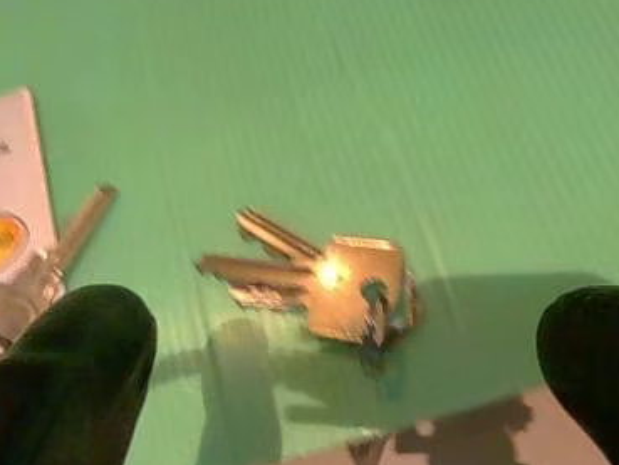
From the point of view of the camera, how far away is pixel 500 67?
18.7cm

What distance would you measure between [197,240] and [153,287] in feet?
0.057

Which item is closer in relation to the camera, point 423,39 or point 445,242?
point 445,242

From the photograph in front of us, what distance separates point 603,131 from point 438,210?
0.047 metres

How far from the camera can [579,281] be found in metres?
0.162

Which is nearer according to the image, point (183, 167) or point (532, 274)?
point (532, 274)

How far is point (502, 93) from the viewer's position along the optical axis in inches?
7.24

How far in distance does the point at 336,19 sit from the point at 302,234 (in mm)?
68

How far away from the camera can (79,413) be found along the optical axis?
7.1 cm

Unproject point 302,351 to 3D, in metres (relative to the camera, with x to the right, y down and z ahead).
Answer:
(-0.002, 0.030, 0.167)

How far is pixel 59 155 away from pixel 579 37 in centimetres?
15.2

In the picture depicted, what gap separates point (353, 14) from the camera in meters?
0.202

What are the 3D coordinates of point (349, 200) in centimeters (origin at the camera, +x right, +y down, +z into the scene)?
(1.1, -0.8, 18.0)

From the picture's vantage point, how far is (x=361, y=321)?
158 millimetres

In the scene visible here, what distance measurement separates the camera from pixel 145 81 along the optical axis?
20.7cm

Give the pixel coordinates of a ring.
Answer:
(22, 287)

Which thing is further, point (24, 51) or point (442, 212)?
point (24, 51)

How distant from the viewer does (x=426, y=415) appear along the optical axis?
15.5 cm
